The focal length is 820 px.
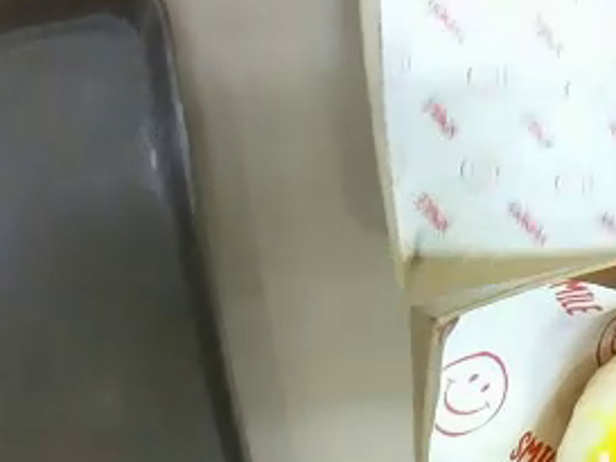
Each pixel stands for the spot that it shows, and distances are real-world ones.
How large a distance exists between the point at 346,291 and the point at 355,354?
0.105 feet

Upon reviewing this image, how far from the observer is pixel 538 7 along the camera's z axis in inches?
13.57

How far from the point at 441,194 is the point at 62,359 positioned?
20.0 cm

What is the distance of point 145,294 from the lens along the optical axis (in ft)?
1.250

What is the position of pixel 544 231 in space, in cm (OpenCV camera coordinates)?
(10.9, -0.1, 36.7)

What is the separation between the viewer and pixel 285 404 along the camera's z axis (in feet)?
1.294

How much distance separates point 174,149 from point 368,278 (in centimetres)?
10.7

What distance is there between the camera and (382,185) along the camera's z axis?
34.9 cm

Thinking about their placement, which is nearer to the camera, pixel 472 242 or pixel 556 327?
pixel 556 327

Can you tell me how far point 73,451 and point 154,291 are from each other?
0.101 meters

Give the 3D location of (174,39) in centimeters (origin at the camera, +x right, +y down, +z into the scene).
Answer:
(-6.0, -8.6, 35.7)

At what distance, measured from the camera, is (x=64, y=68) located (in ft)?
1.181

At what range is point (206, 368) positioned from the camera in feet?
1.274

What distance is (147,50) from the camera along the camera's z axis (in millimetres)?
356

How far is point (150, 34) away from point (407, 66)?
114mm

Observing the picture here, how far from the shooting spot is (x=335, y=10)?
0.351 m

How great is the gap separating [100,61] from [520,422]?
27.2cm

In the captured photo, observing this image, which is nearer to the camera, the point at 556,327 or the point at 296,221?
the point at 556,327

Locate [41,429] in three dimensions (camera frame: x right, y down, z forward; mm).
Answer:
(-139, 100, 400)

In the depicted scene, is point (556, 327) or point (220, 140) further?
point (220, 140)

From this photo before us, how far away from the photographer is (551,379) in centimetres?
15.3
